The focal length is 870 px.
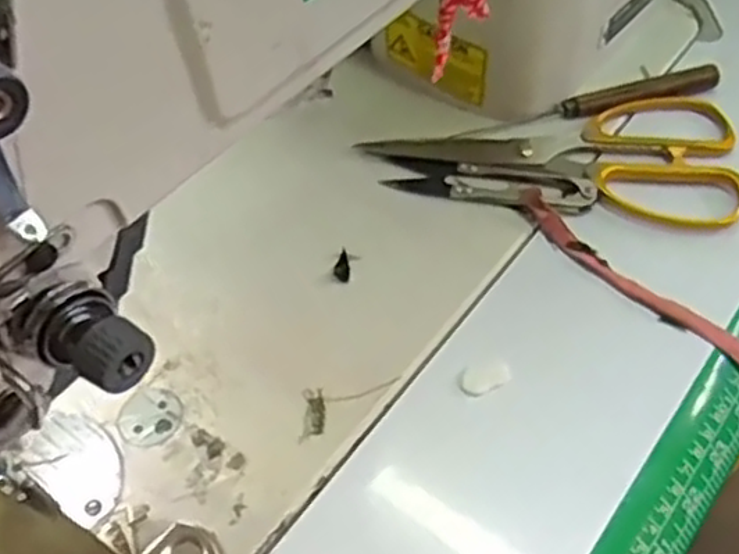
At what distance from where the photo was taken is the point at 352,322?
381 mm

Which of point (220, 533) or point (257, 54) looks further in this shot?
point (220, 533)

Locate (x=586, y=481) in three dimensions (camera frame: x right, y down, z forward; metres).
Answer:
(0.086, 0.081, 0.335)

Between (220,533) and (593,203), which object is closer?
(220,533)

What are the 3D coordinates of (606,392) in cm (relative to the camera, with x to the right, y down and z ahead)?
(9.9, 4.9, 35.5)

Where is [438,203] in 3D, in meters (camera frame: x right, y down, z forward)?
(0.033, -0.035, 0.414)

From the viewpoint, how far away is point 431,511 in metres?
0.332

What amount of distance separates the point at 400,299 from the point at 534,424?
0.084 meters

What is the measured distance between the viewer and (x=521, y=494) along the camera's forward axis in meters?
0.334

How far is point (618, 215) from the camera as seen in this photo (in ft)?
1.319

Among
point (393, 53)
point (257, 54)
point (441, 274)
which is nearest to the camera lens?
point (257, 54)

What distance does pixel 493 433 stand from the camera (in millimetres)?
348

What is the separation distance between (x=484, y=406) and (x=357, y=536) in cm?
7.2

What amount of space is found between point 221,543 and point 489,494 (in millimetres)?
102

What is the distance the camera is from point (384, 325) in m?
0.381

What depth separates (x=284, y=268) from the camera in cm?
39.4

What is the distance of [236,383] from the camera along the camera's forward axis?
14.50 inches

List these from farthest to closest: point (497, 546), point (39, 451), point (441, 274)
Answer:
1. point (441, 274)
2. point (39, 451)
3. point (497, 546)

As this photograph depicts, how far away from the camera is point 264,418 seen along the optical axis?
359 millimetres

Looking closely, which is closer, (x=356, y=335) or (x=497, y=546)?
(x=497, y=546)

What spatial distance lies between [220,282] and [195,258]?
0.054 feet

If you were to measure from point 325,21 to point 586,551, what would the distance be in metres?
0.211

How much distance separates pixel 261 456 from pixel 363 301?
0.080 m
